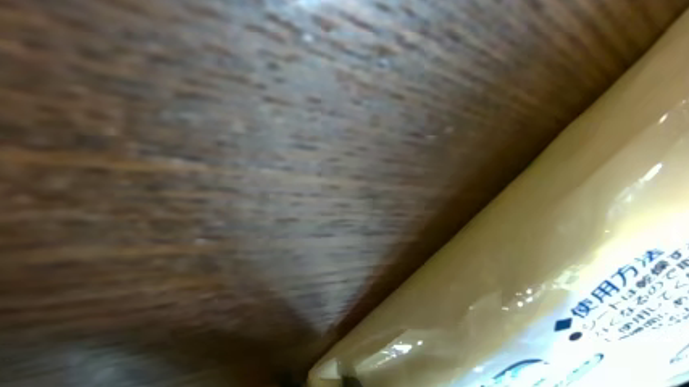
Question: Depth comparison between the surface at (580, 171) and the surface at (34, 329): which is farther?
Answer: The surface at (580, 171)

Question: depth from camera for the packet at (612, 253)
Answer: About 3.4 inches

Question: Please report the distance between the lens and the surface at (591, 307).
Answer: About 3.7 inches

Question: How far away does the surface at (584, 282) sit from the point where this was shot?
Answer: About 3.5 inches

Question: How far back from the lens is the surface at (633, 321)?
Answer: About 4.0 inches

